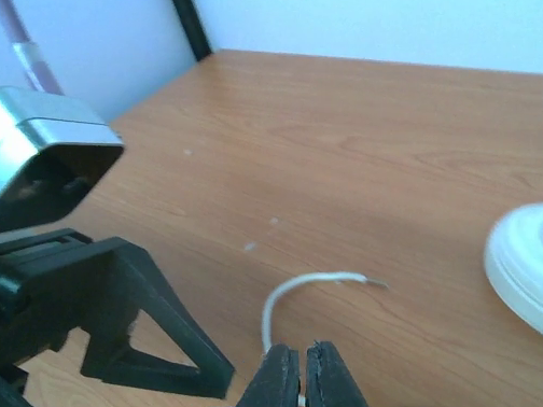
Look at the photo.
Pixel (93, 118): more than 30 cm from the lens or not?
No

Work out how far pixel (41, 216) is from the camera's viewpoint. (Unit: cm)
About 15.4 cm

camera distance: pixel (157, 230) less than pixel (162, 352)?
No

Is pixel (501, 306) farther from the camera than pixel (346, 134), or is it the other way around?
Pixel (346, 134)

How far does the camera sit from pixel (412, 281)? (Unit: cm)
About 32.8 cm

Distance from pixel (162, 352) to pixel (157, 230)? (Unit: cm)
About 15.5 cm

